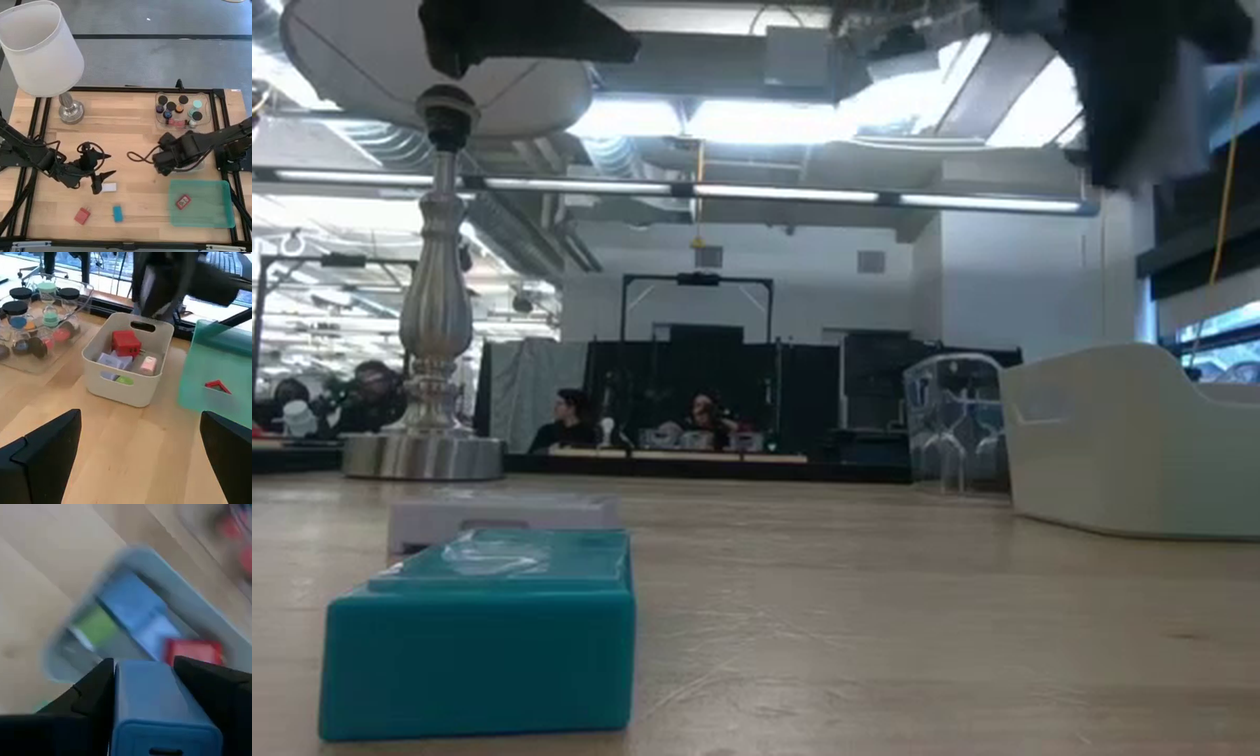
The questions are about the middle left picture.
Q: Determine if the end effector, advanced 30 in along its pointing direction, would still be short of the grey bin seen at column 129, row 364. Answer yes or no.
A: no
